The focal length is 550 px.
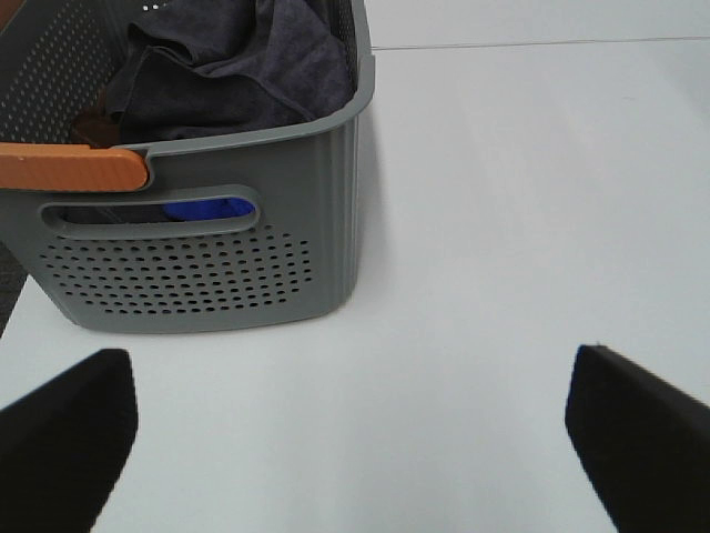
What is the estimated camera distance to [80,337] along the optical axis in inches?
16.53

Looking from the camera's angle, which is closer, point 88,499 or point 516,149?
point 88,499

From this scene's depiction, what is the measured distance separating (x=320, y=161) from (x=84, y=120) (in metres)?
0.309

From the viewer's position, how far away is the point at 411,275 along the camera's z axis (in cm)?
45.5

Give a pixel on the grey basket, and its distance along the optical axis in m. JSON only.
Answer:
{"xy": [200, 278], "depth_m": 0.362}

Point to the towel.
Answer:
(240, 67)

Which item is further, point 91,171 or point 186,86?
point 186,86

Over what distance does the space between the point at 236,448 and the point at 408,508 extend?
0.116 m

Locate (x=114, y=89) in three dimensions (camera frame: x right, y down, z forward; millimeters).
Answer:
(-230, -148, 533)

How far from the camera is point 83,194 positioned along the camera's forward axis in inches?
11.61

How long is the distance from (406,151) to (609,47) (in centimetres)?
33.6

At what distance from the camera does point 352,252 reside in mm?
400

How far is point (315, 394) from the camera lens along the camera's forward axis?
1.264ft

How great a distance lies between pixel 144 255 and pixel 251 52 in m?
0.302

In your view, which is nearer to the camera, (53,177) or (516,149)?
(53,177)

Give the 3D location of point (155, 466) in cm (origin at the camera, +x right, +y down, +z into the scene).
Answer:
(-12.6, 14.4, 35.4)

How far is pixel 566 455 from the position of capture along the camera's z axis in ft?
1.163

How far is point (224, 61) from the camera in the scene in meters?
0.539

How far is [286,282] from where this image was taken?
1.247 feet
